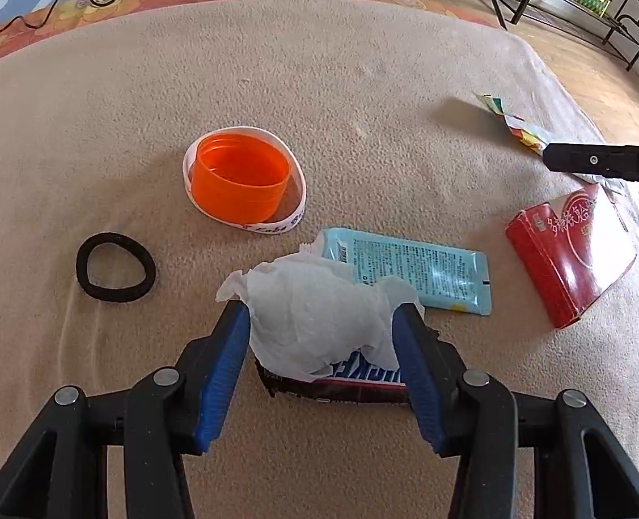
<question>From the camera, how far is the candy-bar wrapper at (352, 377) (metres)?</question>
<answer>I'd estimate 0.13 m.</answer>
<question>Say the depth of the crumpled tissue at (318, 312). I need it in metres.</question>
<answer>I'd estimate 0.12 m.</answer>
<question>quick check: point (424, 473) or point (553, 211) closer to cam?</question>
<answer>Pretty sure it's point (424, 473).</answer>
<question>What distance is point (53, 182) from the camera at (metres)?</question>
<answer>I'd say 0.15 m.</answer>
